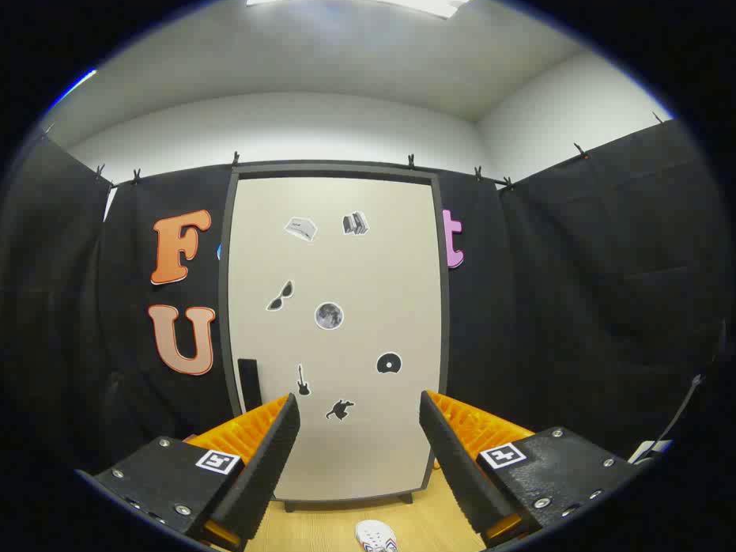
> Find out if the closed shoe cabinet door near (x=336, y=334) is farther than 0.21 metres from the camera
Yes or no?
Yes.
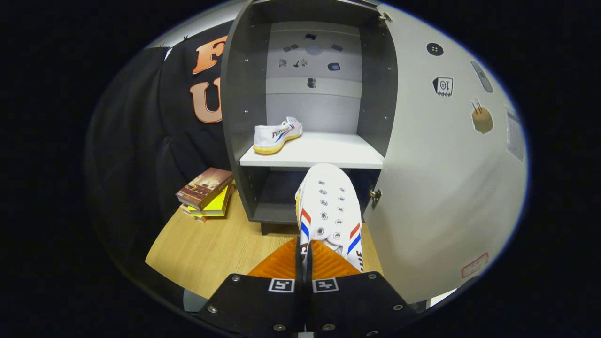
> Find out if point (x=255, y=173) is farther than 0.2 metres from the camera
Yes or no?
Yes.
